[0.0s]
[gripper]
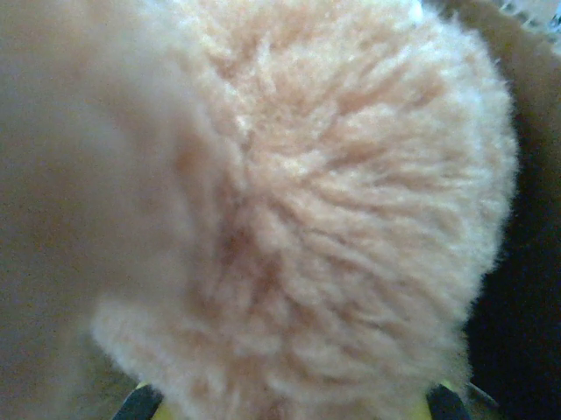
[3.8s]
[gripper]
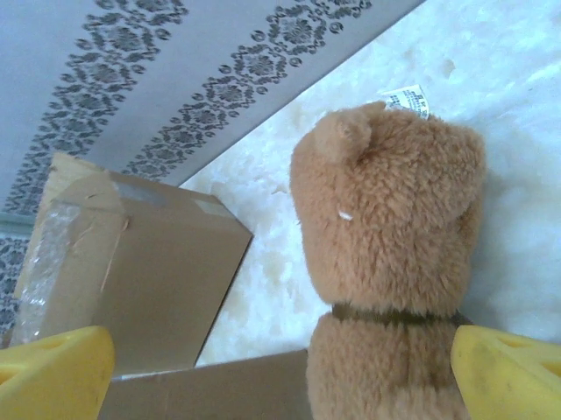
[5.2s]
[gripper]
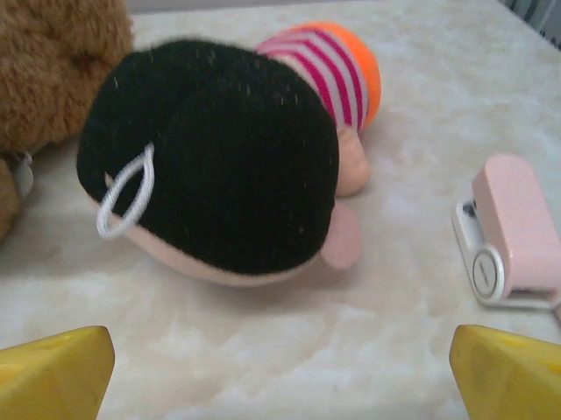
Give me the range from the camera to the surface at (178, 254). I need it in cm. 12.1
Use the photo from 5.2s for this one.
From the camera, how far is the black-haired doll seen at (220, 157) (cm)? 10.4
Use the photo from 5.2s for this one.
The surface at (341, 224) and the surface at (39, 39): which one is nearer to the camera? surface at (341, 224)
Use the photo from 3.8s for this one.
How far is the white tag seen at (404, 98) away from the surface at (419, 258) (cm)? 9.6
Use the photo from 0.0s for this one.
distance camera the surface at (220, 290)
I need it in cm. 6.2
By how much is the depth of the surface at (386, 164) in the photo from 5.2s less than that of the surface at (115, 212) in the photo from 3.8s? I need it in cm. 12.7
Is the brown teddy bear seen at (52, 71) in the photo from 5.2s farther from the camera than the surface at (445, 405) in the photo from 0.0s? yep
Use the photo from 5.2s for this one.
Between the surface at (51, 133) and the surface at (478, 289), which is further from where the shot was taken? surface at (51, 133)
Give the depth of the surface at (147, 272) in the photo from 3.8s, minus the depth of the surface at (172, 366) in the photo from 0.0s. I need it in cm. 33.1
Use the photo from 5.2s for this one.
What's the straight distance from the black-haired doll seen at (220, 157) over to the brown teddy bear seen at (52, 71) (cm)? 16.5
